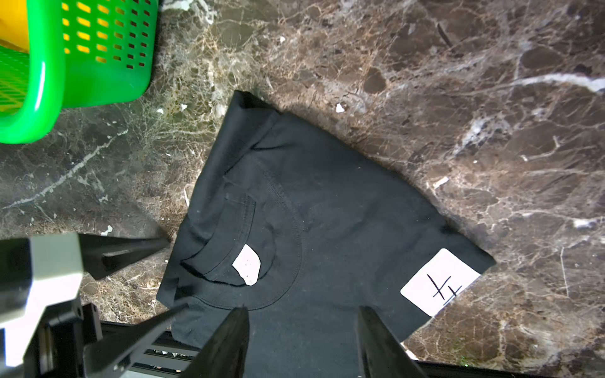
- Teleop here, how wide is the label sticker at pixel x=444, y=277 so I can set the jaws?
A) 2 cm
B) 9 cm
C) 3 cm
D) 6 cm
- C
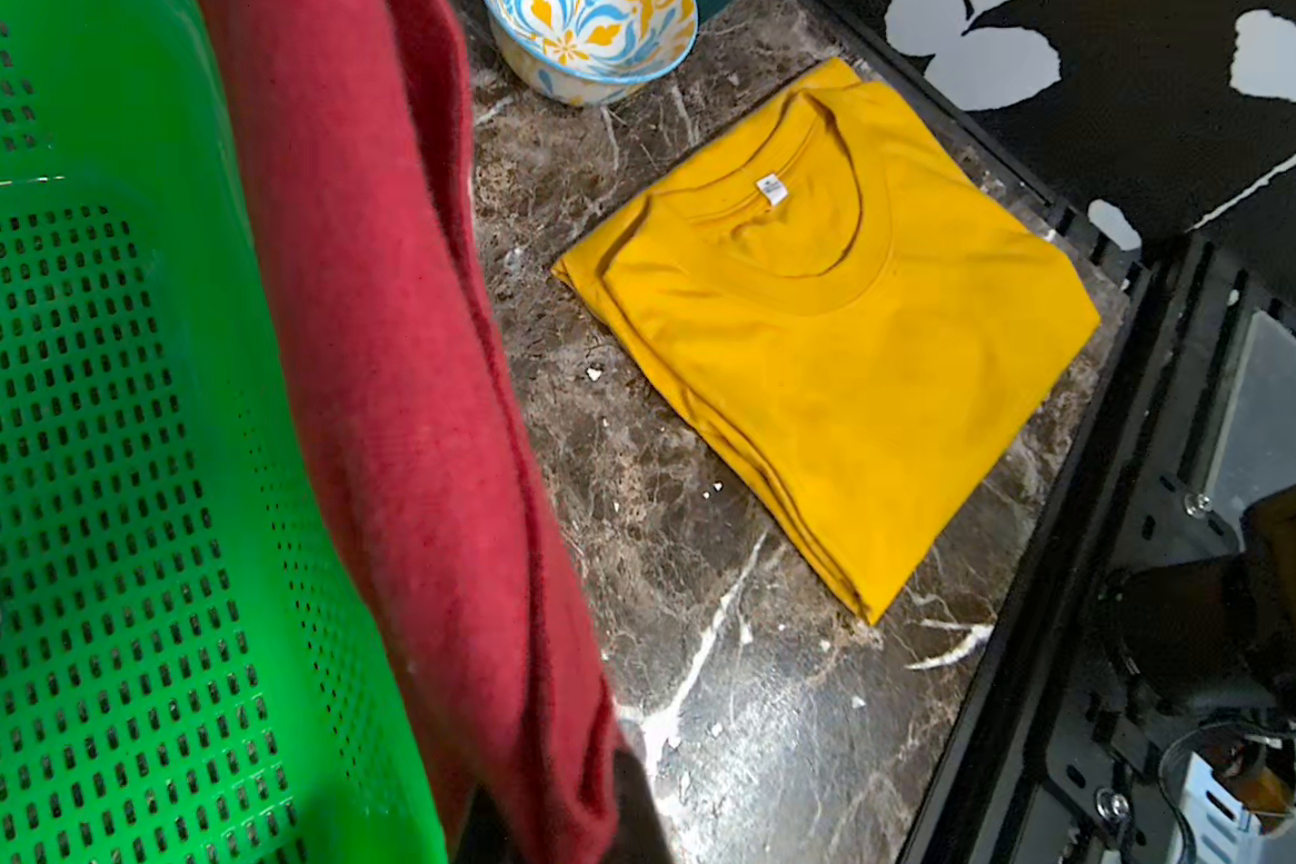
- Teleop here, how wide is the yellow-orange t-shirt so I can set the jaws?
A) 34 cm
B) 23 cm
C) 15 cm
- B
